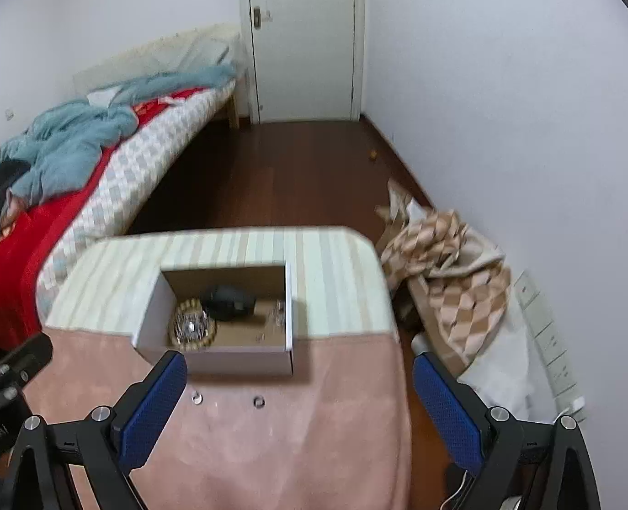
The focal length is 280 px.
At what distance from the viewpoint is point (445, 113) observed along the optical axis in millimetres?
980

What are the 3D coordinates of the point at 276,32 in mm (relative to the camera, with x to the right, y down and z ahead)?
(-255, -1744, 1672)

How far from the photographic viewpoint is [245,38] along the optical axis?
1.665 metres

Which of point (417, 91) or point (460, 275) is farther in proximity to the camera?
point (417, 91)

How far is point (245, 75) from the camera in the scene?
1913 mm

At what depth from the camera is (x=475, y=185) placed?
34.51 inches

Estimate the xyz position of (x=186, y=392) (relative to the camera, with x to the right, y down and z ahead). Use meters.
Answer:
(-0.155, 0.167, 0.290)

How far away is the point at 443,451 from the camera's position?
57.1 cm

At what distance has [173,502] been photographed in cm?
18.9

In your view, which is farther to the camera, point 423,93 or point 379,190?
point 379,190

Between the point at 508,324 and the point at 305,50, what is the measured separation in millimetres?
2238

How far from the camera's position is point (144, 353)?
0.878 ft

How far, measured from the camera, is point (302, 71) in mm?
1945

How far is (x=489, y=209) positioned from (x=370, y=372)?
0.775 meters

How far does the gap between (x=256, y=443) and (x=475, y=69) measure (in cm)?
115.1

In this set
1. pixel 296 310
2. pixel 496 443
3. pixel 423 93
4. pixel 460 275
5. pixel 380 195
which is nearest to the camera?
pixel 496 443

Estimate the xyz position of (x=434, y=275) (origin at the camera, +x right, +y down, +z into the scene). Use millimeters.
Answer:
(336, 53, 736)

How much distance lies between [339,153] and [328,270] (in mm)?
1499

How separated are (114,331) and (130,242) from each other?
213 millimetres

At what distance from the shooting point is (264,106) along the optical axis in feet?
7.042

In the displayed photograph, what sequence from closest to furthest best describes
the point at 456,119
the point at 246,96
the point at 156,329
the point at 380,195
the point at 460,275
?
the point at 156,329
the point at 460,275
the point at 456,119
the point at 380,195
the point at 246,96

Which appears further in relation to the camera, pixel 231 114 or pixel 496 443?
pixel 231 114

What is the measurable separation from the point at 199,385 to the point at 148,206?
135.9cm
